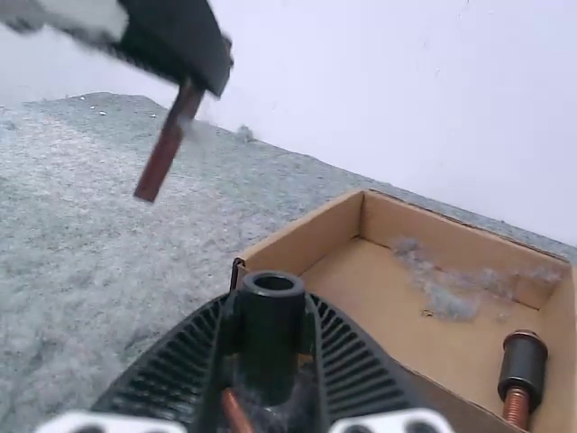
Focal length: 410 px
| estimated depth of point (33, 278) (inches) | 10.0 |
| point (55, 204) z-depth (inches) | 13.5 |
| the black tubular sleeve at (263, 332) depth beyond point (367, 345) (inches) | 0.8 |
